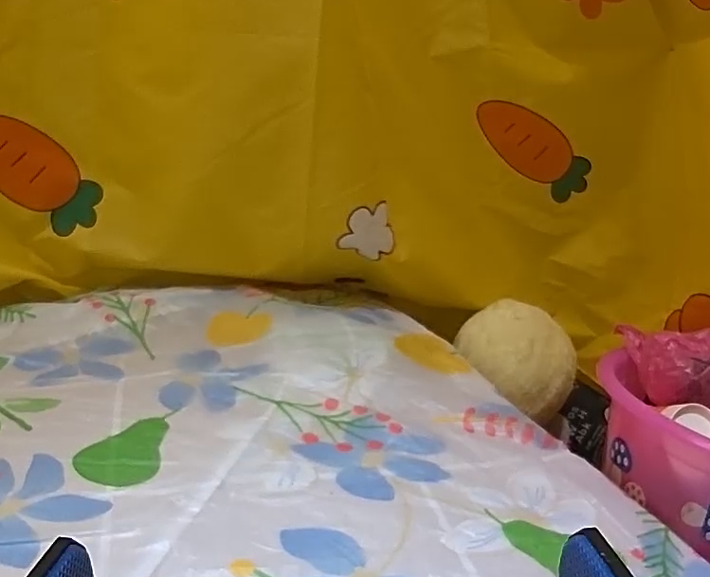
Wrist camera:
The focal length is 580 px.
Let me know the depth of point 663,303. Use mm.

It's roughly 665mm from the lens.

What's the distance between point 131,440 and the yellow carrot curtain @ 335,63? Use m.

Roughly 0.356m.

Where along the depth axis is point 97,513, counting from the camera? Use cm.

28.9cm, roughly.

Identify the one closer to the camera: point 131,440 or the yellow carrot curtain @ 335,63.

That would be point 131,440.

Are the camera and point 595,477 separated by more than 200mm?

Yes.

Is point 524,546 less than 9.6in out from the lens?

No.

